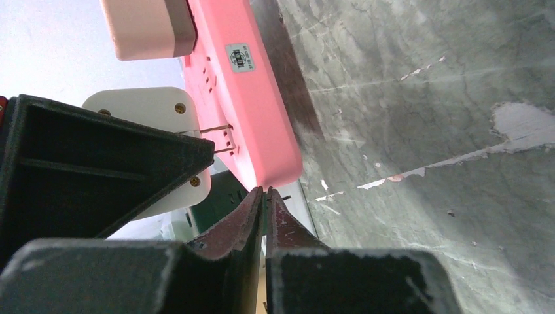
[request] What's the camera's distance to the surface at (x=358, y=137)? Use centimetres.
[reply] 14.9 centimetres
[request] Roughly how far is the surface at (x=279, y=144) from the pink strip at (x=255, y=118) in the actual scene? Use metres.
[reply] 0.019 metres
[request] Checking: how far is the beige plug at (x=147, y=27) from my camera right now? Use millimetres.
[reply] 165 millimetres
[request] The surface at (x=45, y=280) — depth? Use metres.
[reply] 0.031 metres
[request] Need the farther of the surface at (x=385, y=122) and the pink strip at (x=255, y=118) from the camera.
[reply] the pink strip at (x=255, y=118)
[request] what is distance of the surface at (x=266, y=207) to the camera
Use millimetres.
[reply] 131 millimetres
